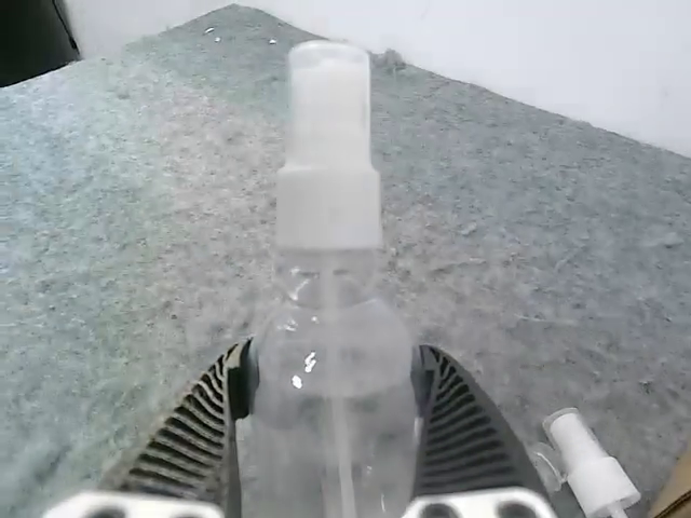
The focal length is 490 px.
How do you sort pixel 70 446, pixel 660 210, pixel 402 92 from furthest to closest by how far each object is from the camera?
1. pixel 402 92
2. pixel 660 210
3. pixel 70 446

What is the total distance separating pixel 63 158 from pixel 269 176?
0.160 metres

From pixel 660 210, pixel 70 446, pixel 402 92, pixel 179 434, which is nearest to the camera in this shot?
pixel 179 434

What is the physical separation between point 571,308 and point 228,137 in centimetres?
26.8

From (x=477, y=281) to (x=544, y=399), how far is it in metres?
0.074

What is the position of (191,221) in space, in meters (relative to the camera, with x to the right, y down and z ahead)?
(-0.105, -0.025, 0.314)

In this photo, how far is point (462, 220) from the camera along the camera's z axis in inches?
12.19

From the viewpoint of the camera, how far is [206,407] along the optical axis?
0.099 m

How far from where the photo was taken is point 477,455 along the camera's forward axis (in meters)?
0.087

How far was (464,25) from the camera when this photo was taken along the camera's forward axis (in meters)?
0.405

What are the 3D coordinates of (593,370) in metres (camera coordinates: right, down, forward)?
(0.118, 0.055, 0.241)

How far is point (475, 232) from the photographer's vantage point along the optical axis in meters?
0.303

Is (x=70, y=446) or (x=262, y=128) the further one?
(x=262, y=128)

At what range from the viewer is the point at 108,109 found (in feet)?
1.317

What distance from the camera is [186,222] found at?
314 millimetres

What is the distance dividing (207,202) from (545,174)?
0.763ft

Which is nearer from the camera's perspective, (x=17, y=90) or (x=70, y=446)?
(x=70, y=446)

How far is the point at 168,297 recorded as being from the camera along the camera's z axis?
276 millimetres

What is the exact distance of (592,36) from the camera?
13.91 inches

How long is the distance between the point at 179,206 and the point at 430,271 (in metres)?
0.171

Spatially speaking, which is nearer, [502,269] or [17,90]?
[502,269]

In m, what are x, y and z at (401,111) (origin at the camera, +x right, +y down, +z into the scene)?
(0.037, -0.120, 0.394)

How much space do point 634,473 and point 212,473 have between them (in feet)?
0.656
